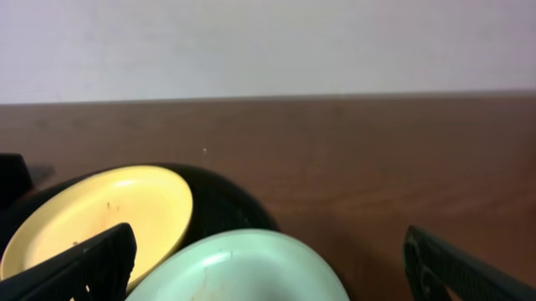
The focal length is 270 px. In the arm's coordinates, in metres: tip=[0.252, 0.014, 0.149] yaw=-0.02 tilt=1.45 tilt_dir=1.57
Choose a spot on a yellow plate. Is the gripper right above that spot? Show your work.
Yellow plate: at (138, 196)
Where the gripper would land: below the picture
Offset right in the picture ≈ -0.176 m
Offset up in the picture ≈ 0.196 m
Picture right, in the arm's axes = (cos(yaw), sin(yaw)) = (cos(-0.02), sin(-0.02)) = (1.000, -0.020)
Picture up, in the arm's axes = (-sin(yaw), cos(yaw)) = (0.020, 1.000)
Move = offset right × picture right + offset up × picture up = -0.176 × (1.000, -0.020) + 0.196 × (0.020, 1.000) = (-0.172, 0.200) m
Target = tip + move = (0.252, 0.014) + (-0.172, 0.200) = (0.080, 0.214) m
Distance to move = √((-0.172)² + 0.200²) = 0.264 m
Lined up (within 0.02 m)? 0.264 ≥ 0.02, so no
